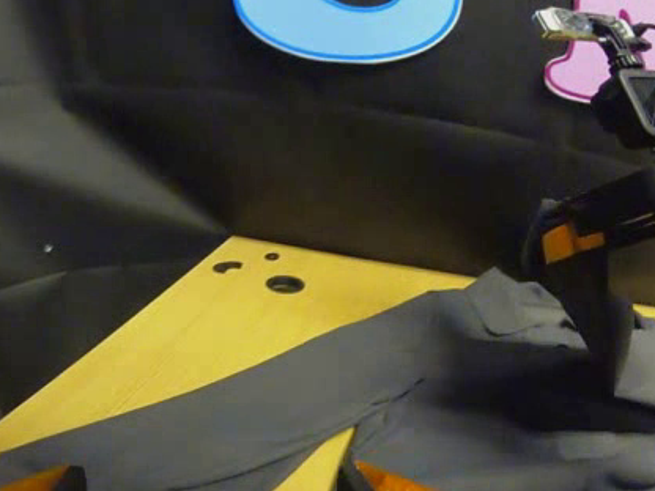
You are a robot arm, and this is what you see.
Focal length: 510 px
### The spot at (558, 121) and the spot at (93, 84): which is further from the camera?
spot at (93, 84)

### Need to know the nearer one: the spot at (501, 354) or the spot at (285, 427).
spot at (285, 427)

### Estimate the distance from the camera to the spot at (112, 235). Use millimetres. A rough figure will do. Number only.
744

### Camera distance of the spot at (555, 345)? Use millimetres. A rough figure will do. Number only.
579

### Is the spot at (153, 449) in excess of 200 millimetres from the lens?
Yes.

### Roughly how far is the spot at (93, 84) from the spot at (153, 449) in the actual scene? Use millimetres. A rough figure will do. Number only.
599

